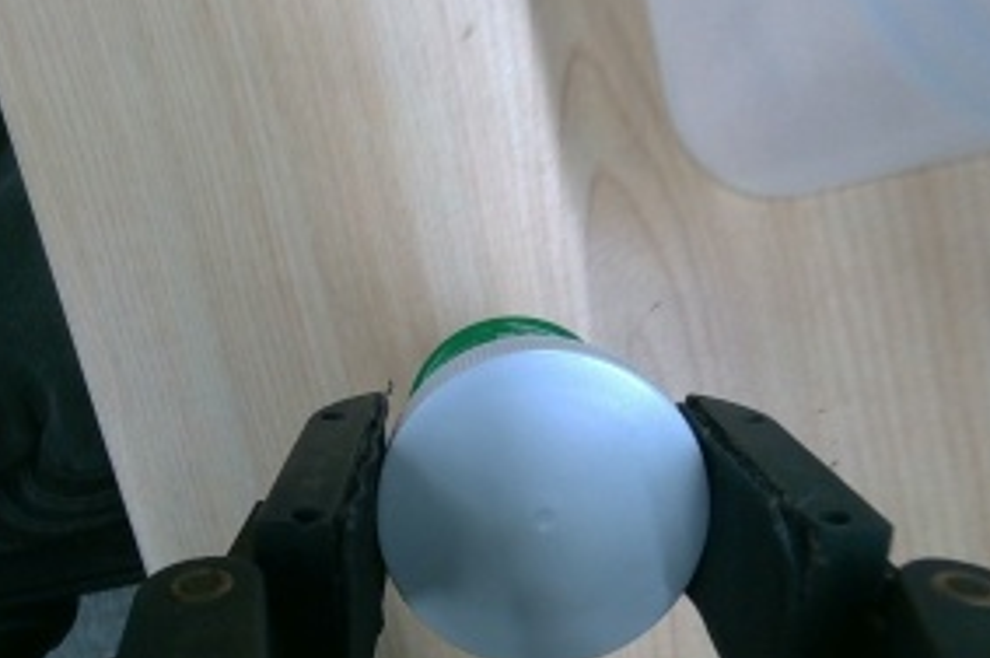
Prompt: How wide is the round container at pixel (543, 519) where the fingers would close on it?
Response: 1.5 inches

Prompt: What's the camera's distance to the round container at pixel (543, 519)?
Response: 3.5 inches

